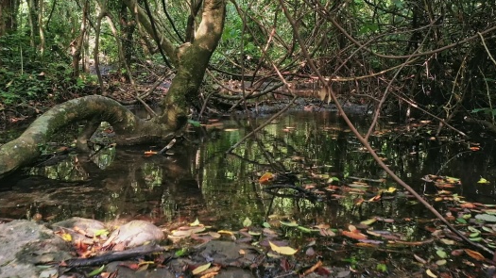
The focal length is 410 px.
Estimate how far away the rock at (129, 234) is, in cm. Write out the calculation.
Endpoints: (102, 246), (164, 233)
Physical span: about 40.0 cm
Span in pixels = sqrt((164 - 102)^2 + (246 - 233)^2) = 63 px
Depth = focal length * physical span / span in pixels = 410 * 40.0 / 63 = 260.3 cm
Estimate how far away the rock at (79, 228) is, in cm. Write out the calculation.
Endpoints: (51, 227), (108, 230)
Physical span: about 36.9 cm
Span in pixels = sqrt((108 - 51)^2 + (230 - 227)^2) = 57 px
Depth = focal length * physical span / span in pixels = 410 * 36.9 / 57 = 265.4 cm
